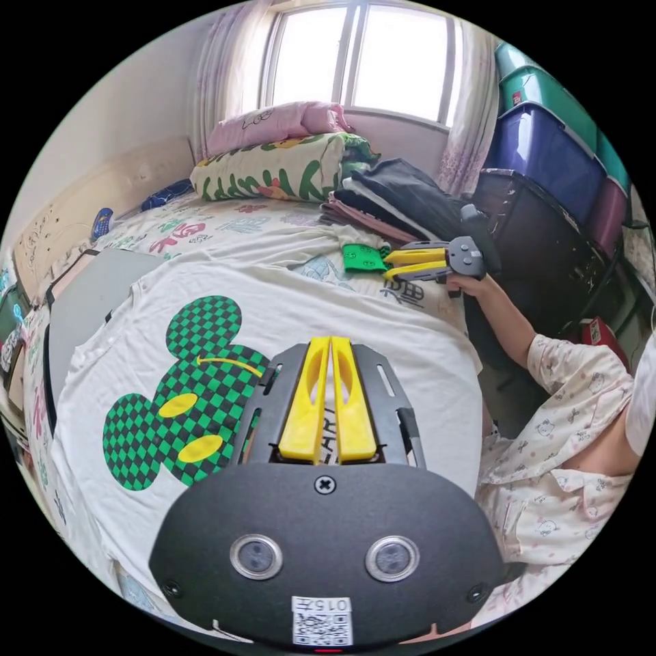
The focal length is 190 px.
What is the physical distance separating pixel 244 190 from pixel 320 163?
48.6 cm

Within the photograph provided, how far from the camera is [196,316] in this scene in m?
0.29

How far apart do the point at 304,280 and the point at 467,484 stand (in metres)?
0.44

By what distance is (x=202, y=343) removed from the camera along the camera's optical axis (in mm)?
264

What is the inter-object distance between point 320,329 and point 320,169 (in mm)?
786

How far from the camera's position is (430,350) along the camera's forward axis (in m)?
0.29

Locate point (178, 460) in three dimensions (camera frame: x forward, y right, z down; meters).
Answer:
(0.158, -0.188, 0.153)

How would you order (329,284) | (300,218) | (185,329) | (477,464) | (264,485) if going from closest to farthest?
(264,485) → (477,464) → (185,329) → (329,284) → (300,218)

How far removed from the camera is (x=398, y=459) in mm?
56

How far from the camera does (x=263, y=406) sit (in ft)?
0.25

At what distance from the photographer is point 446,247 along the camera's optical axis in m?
0.30

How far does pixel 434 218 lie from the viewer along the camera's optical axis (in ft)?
1.43

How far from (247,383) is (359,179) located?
2.028 feet

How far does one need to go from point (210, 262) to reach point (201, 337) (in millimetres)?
243

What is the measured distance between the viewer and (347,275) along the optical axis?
0.43 m

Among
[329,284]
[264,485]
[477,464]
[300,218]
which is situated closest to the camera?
[264,485]

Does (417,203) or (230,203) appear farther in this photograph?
(230,203)

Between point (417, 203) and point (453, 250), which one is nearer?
point (453, 250)

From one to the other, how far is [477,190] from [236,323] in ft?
4.25

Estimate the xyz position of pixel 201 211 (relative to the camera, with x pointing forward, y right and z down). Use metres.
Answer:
(0.778, -0.718, -0.680)

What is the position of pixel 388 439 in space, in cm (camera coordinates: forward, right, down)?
(6.3, 2.1, 3.9)

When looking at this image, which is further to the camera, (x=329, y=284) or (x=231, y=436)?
(x=329, y=284)

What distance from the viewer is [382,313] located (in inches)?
13.46
